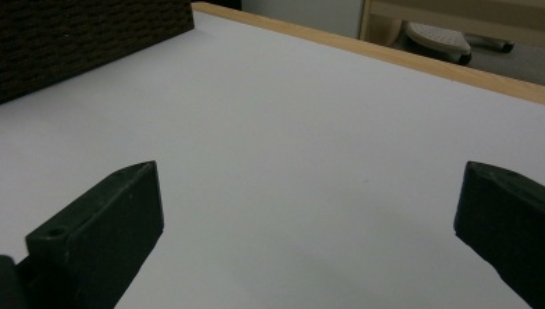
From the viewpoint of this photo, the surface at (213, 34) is 504 mm away.
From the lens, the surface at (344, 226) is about 221 mm away.
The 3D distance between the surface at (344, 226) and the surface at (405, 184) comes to 70 mm.
